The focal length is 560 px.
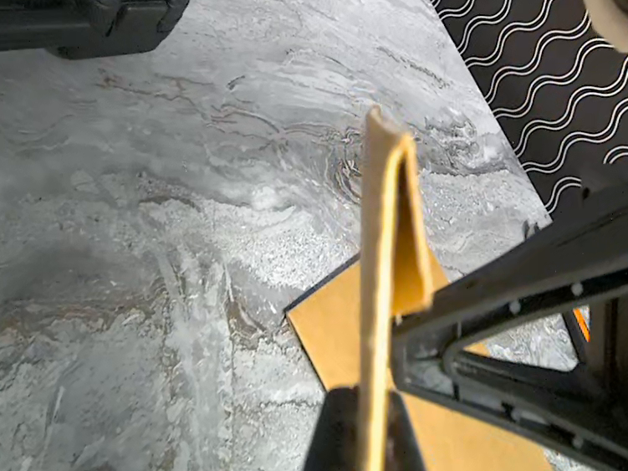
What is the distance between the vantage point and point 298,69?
1.613ft

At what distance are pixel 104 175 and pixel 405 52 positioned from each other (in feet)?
1.339

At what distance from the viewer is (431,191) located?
1.797 feet

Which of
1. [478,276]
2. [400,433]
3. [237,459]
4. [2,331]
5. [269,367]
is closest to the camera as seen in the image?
[400,433]

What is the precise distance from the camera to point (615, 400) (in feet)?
0.540

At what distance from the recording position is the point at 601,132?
67.1 centimetres

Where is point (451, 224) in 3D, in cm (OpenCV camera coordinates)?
(13.6, -1.3, 54.9)

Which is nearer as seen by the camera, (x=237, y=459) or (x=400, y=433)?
(x=400, y=433)

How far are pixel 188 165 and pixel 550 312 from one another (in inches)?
11.05

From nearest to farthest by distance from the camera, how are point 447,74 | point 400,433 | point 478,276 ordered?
point 400,433 → point 478,276 → point 447,74

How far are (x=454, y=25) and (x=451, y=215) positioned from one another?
37.3 centimetres

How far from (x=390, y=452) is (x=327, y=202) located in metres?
0.371

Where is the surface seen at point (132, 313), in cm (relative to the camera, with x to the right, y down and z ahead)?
(-9.4, 3.4, 32.5)

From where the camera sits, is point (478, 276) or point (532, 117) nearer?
point (478, 276)

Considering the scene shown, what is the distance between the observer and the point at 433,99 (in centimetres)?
62.9

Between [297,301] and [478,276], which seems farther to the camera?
[297,301]

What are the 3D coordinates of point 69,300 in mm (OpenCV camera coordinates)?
(-120, 26, 306)

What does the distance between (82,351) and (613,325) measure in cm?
24.3

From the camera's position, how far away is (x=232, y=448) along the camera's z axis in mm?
334

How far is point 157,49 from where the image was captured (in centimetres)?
39.9

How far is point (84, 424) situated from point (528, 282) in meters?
0.227

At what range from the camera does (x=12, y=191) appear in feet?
1.002

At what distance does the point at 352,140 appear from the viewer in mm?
502
